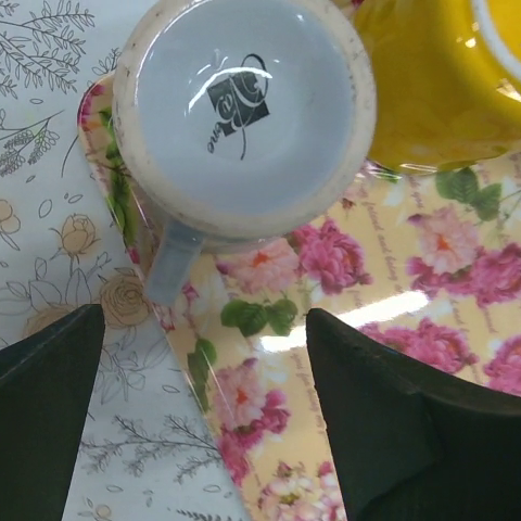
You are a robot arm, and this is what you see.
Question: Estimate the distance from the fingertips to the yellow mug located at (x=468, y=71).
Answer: 11 cm

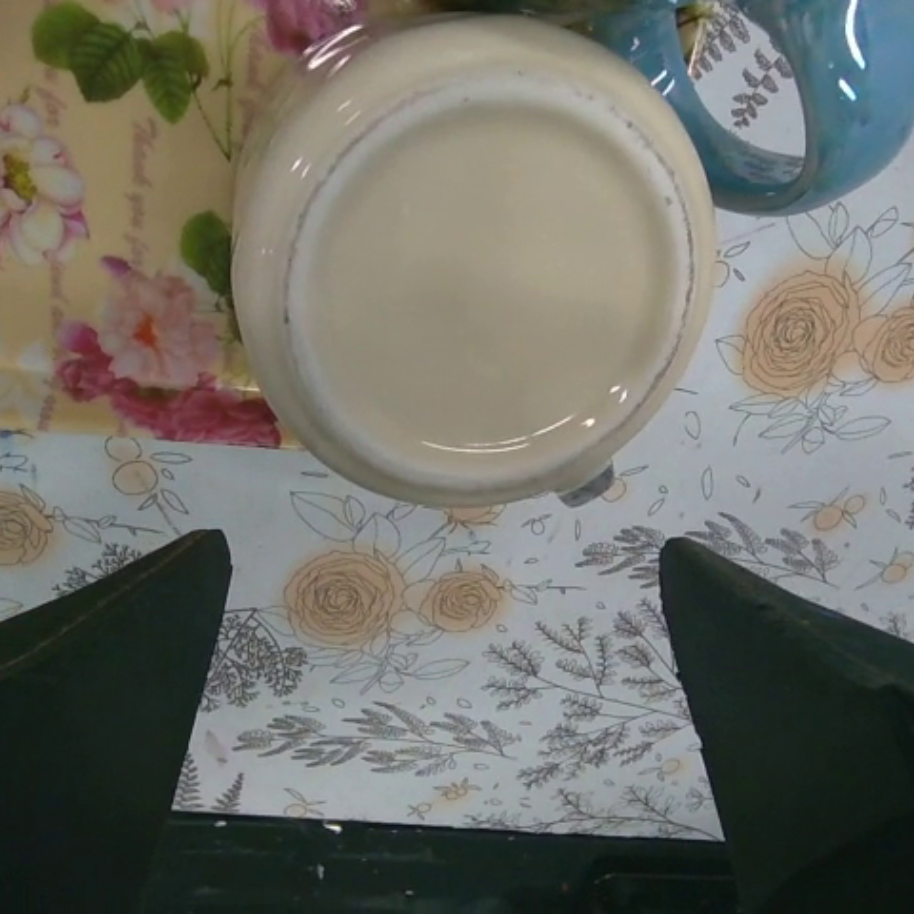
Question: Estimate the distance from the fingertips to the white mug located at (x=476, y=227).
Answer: 6 cm

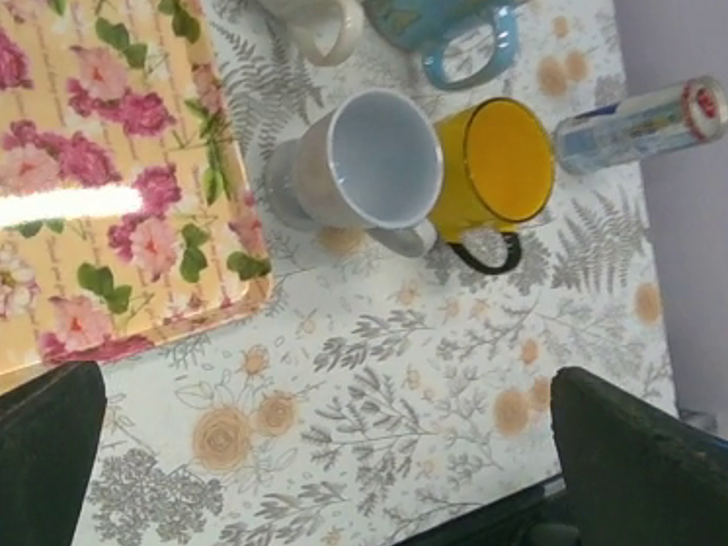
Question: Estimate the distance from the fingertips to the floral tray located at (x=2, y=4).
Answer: 38 cm

